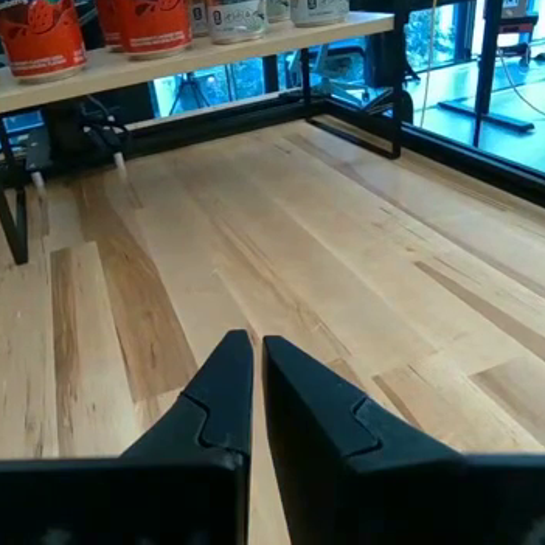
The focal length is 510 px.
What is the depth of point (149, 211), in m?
0.526
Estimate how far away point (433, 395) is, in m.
0.269
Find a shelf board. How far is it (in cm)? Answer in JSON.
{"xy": [3, 95], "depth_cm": 39.9}
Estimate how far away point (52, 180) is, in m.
0.658
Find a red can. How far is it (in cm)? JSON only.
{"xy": [152, 8], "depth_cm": 42.5}
